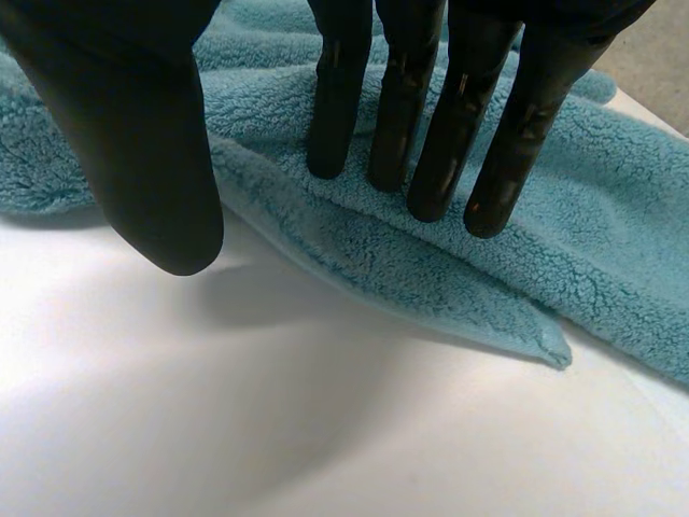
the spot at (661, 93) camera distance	60.5 cm.
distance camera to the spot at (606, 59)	65.7 cm.
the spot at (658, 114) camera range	61.2 cm.
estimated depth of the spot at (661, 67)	60.1 cm.
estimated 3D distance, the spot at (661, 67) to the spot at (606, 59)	7.9 cm.
